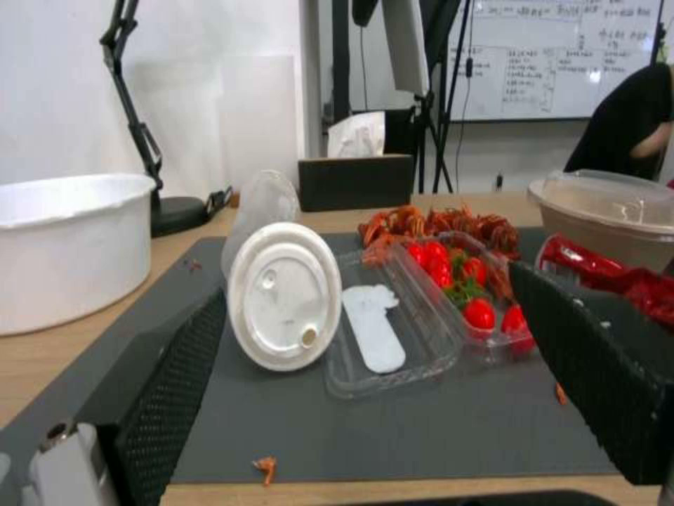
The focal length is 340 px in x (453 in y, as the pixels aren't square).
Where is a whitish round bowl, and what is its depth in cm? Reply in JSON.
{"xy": [74, 232], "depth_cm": 35.8}
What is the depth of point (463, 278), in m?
0.358
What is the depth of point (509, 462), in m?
0.207
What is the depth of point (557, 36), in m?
2.285
